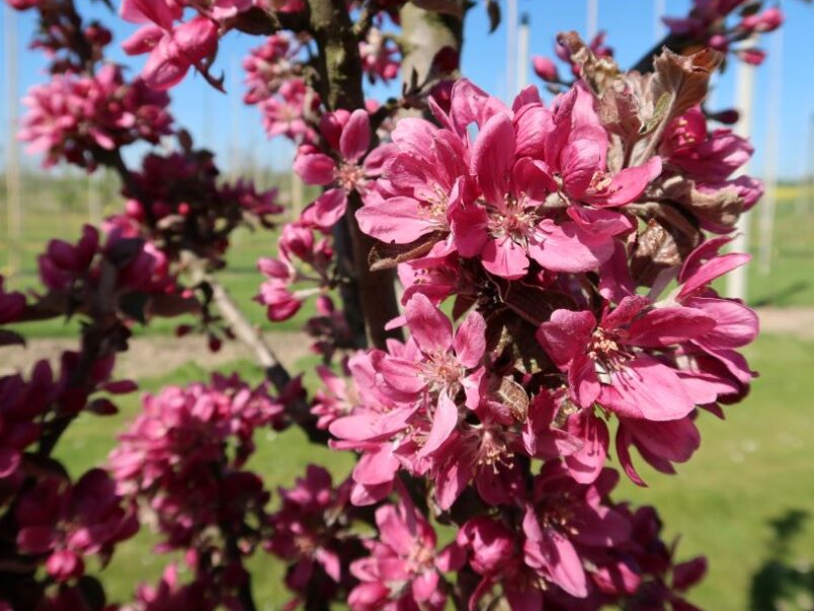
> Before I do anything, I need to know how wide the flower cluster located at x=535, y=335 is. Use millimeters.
Roughly 125 millimeters.
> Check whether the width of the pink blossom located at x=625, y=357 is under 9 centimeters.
yes
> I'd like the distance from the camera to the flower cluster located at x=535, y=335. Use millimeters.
Maybe 245 millimeters.
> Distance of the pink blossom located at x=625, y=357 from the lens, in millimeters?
Looks like 239 millimeters.
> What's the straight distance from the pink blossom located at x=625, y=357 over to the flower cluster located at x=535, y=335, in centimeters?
Around 2.7 centimeters.
